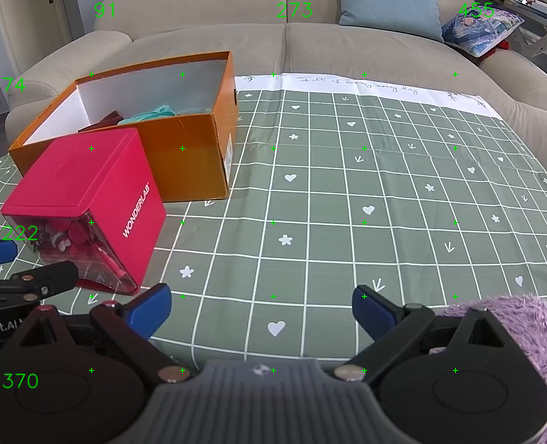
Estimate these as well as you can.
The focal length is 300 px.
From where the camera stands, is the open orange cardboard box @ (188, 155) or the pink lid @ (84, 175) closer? The pink lid
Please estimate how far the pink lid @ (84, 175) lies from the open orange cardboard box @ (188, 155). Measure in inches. Roughly 4.5 in
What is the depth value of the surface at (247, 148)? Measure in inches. Roughly 16.2 in
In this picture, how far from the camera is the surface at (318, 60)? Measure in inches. Roughly 26.2 in
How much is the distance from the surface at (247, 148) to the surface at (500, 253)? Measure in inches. Roughly 14.2 in
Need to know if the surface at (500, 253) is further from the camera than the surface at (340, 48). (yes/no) No
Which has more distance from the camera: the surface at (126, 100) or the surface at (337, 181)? The surface at (126, 100)
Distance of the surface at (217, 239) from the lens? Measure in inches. Roughly 12.1 in
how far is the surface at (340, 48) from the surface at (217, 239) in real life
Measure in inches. Roughly 27.4 in
